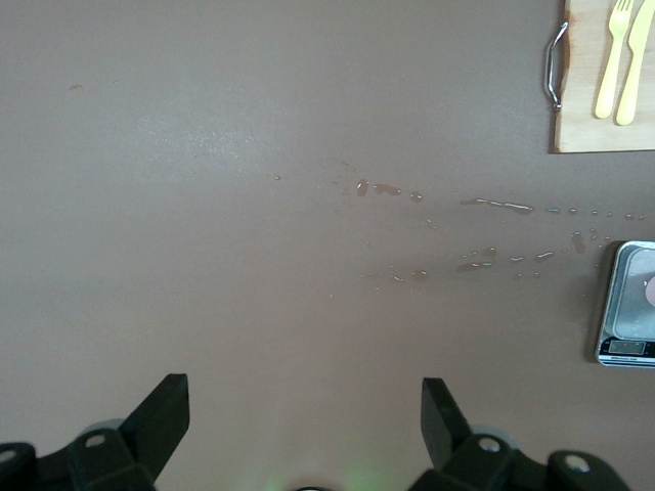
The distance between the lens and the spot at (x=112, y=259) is 621 millimetres.
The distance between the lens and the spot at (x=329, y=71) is 560 millimetres.
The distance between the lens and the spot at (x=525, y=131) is 574 millimetres.
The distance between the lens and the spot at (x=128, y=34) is 551 millimetres.
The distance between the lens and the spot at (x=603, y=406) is 667 millimetres.
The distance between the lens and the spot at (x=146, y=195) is 600 millimetres.
